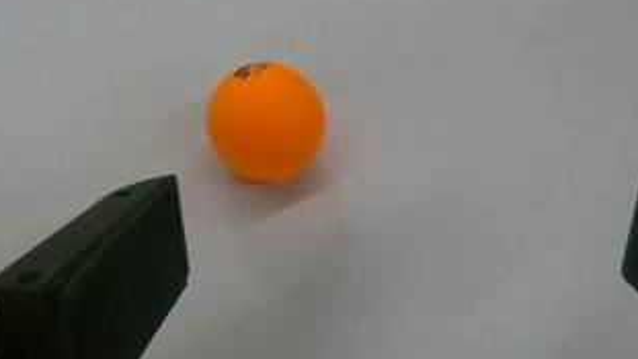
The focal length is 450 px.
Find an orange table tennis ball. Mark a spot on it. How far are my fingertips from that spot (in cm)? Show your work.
Where the fingertips would meet: pixel (396, 192), depth ≈ 11.2 cm
Orange table tennis ball: pixel (265, 115), depth ≈ 13.8 cm
Forward = object depth - fingertip depth = 13.8 - 11.2 = 2.6 cm
Right of the fingertips ≈ -3.8 cm
Down from the fingertips ≈ -2.3 cm
Total distance = √(forward² + right² + down²) = √(2.6² + (-3.8)² + (-2.3)²) = 5.1 cm
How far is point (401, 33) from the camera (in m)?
0.22
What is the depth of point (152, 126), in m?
0.17
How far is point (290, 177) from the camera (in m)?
0.17
